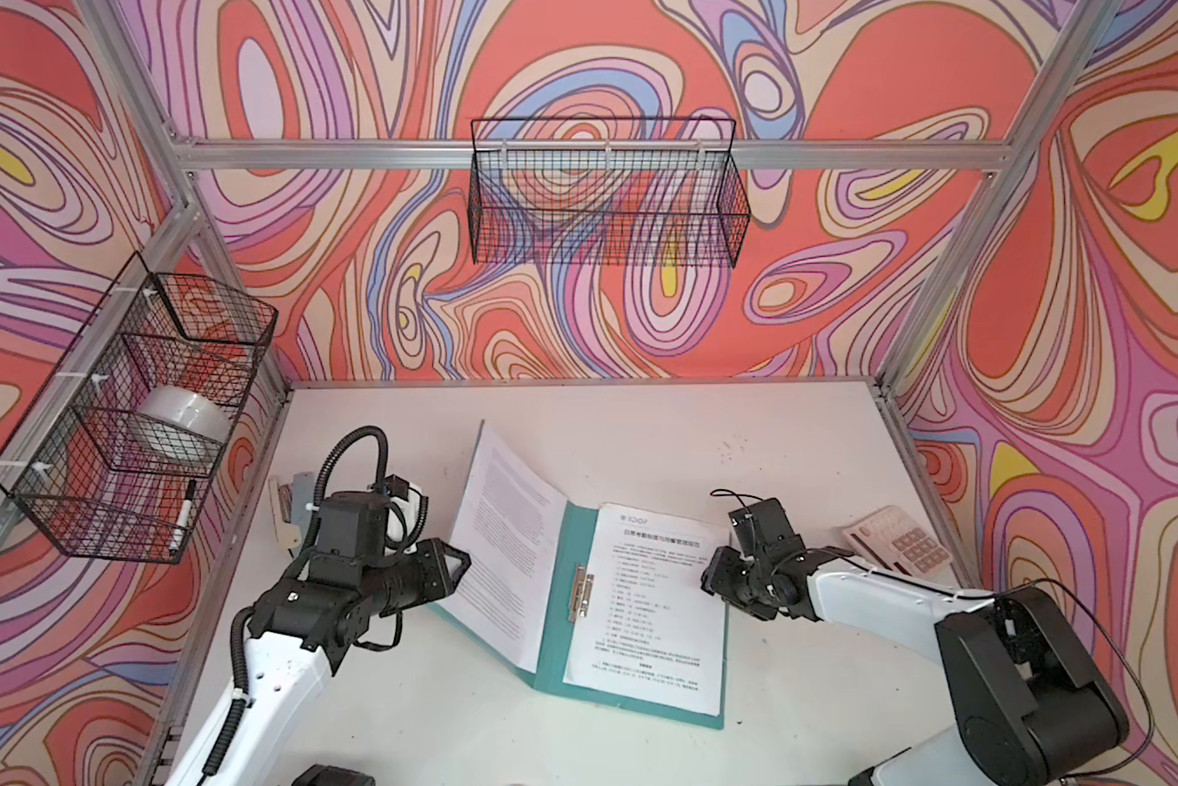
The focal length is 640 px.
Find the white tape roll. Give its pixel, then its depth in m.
(197, 412), 0.772 m
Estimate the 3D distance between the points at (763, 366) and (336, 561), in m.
0.956
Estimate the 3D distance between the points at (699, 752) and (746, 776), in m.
0.062
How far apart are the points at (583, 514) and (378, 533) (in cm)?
46.6
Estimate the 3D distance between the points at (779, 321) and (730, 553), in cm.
52.6
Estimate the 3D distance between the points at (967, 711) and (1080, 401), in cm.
55.4
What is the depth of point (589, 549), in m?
0.997
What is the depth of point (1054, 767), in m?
0.441
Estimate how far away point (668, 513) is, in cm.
104.6
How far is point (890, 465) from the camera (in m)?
1.132
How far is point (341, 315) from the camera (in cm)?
115.8
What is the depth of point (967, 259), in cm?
105.8
